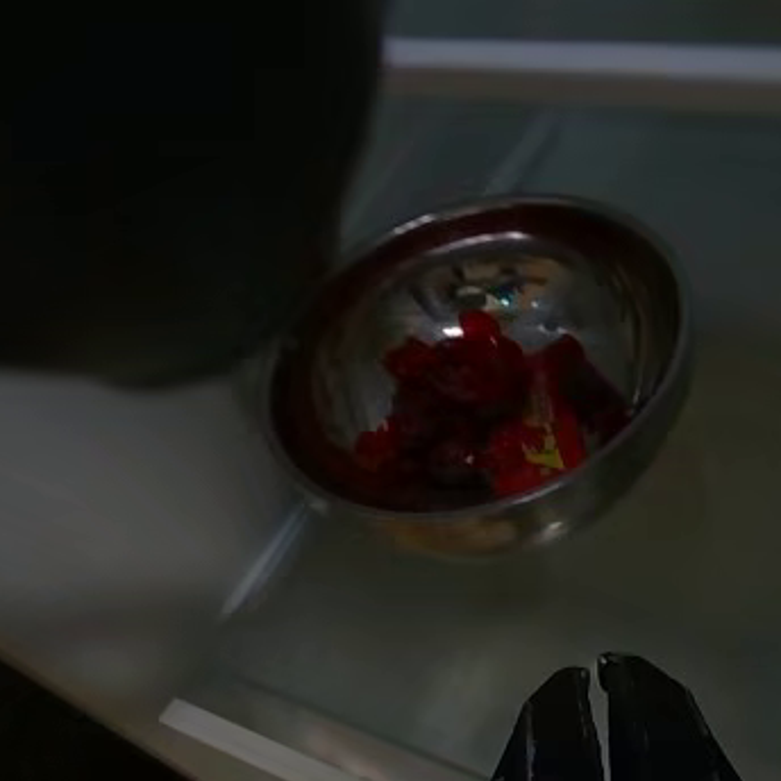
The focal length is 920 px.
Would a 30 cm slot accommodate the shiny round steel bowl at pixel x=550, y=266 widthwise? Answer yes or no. yes
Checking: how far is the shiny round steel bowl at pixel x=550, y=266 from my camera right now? 39.1 cm
